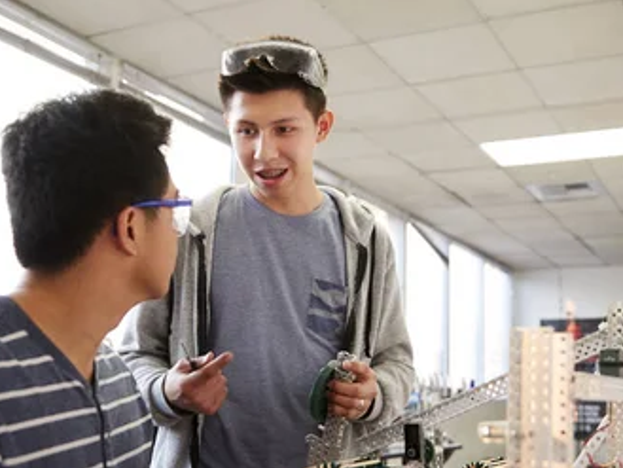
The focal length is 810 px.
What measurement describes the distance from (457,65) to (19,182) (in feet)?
12.4

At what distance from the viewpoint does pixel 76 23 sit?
4.26 meters

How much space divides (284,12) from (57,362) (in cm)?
323

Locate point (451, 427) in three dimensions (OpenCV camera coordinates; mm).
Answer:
(1281, 1764, 7313)

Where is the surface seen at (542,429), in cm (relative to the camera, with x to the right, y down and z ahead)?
(25, 21, 85)

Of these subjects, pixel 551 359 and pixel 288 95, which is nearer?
pixel 551 359

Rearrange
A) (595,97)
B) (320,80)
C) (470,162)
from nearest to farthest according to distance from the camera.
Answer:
(320,80), (595,97), (470,162)

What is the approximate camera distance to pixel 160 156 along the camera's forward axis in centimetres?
121

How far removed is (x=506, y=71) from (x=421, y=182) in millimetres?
2384

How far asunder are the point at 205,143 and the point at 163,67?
2.68ft

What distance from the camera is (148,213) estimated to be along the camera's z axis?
3.85 ft

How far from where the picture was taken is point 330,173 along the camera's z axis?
6.68 metres

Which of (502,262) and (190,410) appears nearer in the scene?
(190,410)

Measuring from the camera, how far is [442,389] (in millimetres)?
7998

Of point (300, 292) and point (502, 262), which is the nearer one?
point (300, 292)

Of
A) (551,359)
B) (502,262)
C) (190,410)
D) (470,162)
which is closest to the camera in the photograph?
(551,359)

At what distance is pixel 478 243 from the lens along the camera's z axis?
31.2 feet

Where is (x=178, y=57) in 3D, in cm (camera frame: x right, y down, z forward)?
(-74, -99, 460)

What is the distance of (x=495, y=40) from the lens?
14.0 feet

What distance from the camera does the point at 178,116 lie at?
5.20 meters

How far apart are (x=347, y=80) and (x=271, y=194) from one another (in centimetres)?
328

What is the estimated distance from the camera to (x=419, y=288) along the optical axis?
830 centimetres

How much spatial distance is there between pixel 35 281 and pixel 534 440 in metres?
0.68
